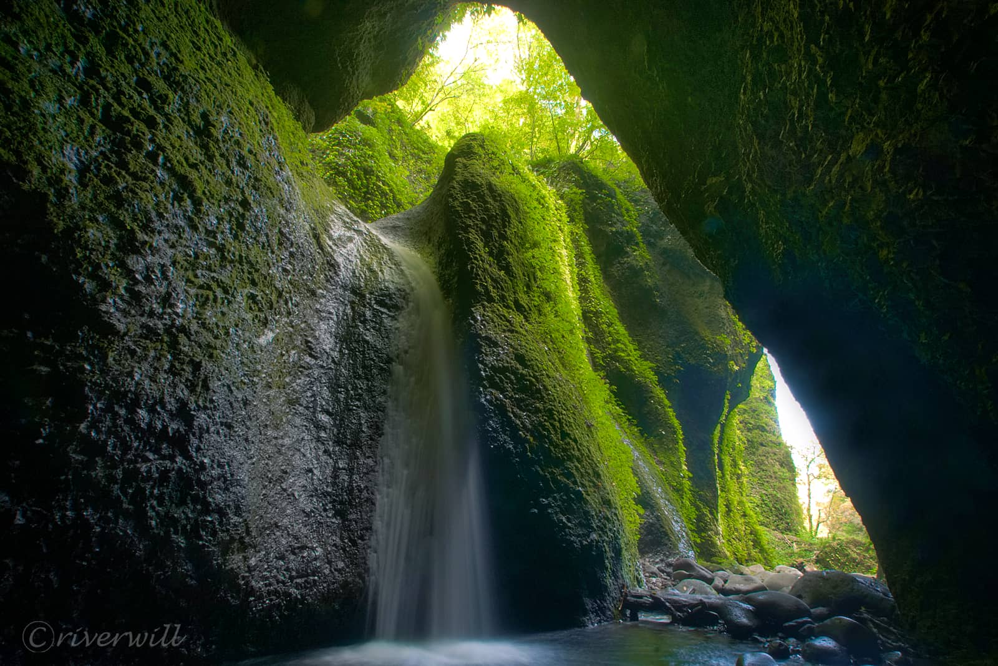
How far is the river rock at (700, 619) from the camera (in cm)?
428.1
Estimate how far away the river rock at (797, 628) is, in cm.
389.4
